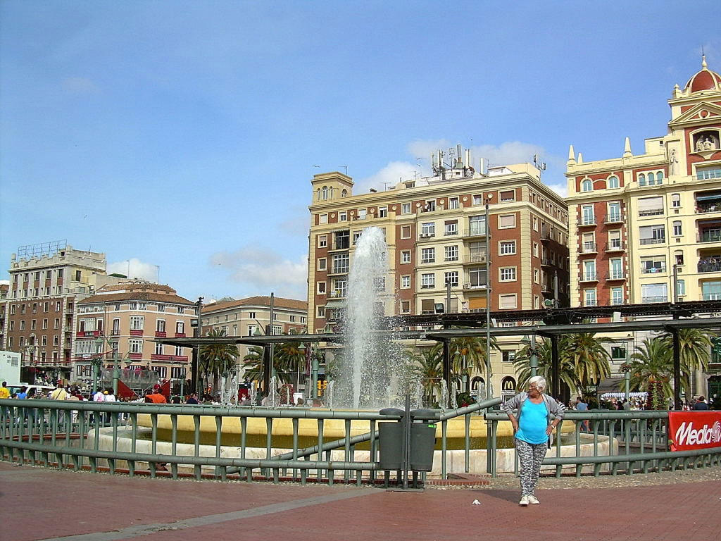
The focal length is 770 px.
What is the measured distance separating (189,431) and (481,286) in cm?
5529

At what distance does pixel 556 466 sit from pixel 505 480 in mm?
1100

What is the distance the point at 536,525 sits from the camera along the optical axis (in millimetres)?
7926

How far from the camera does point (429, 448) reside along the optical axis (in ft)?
32.8

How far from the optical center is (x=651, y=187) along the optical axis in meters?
61.8

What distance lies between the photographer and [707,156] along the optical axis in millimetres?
60750

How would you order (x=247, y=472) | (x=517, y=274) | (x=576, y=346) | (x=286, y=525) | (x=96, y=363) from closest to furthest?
(x=286, y=525) → (x=247, y=472) → (x=96, y=363) → (x=576, y=346) → (x=517, y=274)

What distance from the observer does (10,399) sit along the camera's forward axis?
13.6 meters

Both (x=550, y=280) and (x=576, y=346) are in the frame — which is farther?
(x=550, y=280)

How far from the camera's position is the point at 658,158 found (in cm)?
6297

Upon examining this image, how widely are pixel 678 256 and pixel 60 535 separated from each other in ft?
196

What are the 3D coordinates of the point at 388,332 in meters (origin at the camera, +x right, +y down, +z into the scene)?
(1.13, 2.50, 31.28)

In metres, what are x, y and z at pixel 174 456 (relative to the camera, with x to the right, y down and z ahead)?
(-2.56, 2.57, 10.66)

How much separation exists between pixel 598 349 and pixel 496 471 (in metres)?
46.9

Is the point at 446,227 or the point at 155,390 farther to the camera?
the point at 446,227

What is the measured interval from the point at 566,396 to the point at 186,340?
21.1 meters

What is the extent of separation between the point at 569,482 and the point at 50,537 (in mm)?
8033

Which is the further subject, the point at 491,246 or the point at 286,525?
the point at 491,246

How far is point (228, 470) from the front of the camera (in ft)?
36.6

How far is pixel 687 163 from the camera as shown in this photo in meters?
61.4

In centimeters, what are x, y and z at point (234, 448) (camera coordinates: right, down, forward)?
(-217, 305, 1323)

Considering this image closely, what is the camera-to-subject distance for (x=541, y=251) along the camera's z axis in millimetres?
71500

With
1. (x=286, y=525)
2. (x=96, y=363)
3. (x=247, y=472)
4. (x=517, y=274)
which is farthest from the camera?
(x=517, y=274)
